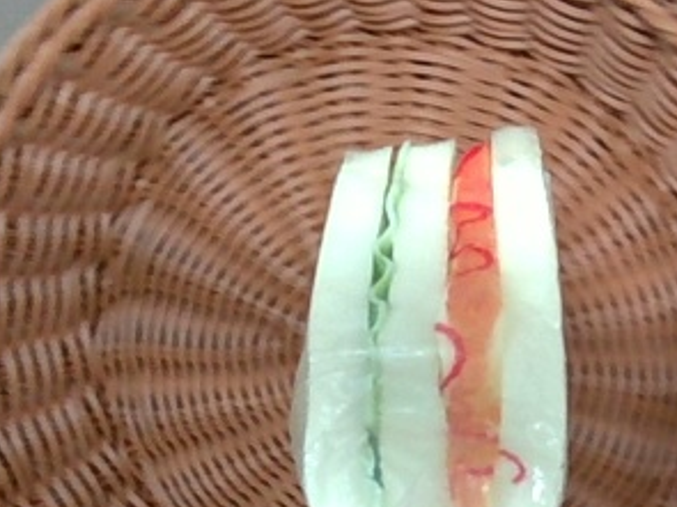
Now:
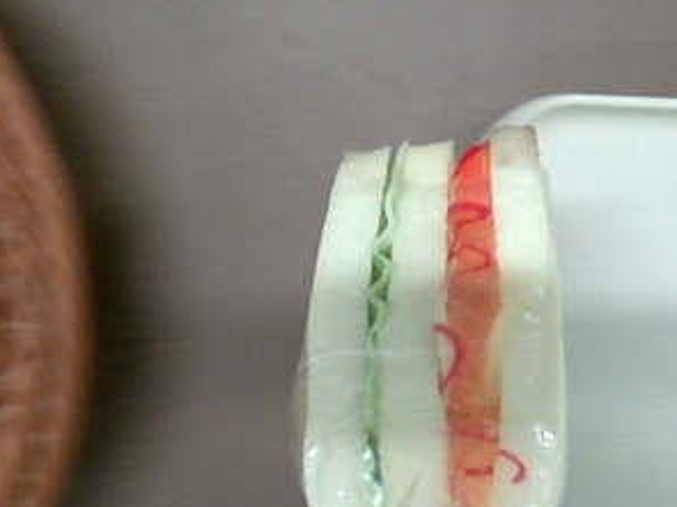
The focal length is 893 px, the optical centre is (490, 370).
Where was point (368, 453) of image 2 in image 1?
moved
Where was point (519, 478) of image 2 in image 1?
moved
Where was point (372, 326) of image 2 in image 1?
moved
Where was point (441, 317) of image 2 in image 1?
moved
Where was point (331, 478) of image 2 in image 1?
moved
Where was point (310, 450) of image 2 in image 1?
moved
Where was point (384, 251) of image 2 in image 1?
moved
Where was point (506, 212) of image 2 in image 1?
moved
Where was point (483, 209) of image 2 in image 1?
moved
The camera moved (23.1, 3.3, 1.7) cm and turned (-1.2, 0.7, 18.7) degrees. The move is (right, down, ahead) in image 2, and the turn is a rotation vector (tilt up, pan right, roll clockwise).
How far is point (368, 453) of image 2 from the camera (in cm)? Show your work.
Same point in image 1: it moved, so can't triangulate
Depth by eye ≈ 15.9 cm
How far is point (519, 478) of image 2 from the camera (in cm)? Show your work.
Same point in image 1: it moved, so can't triangulate
Depth by eye ≈ 15.6 cm
